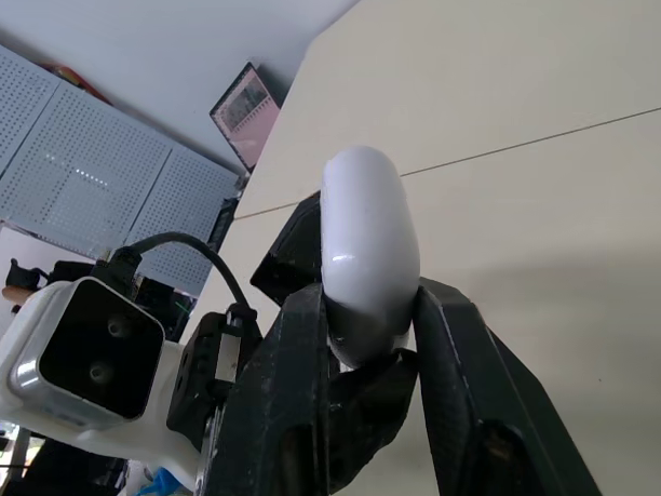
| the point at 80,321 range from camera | 0.144m. |
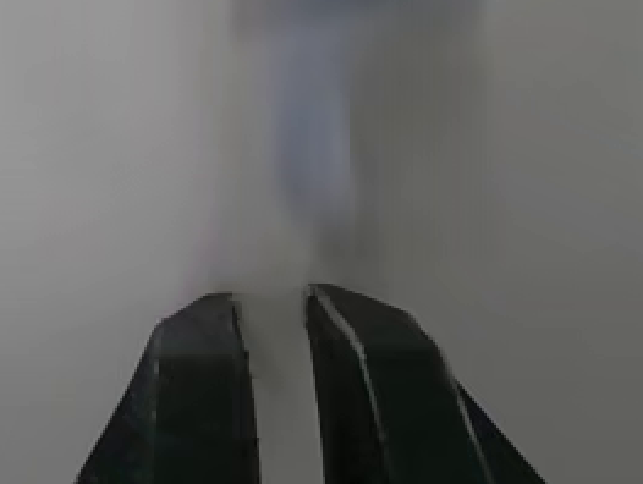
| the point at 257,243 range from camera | 0.097m. |
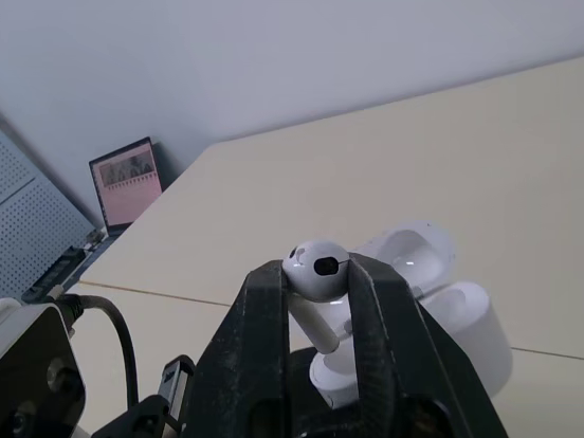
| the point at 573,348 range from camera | 0.232m. |
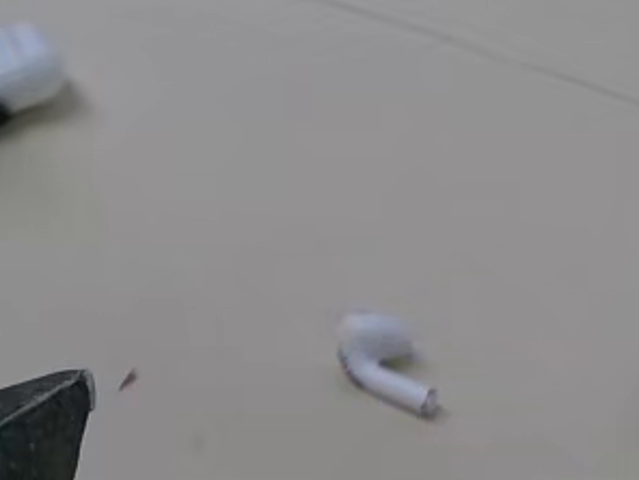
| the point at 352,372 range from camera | 0.200m. |
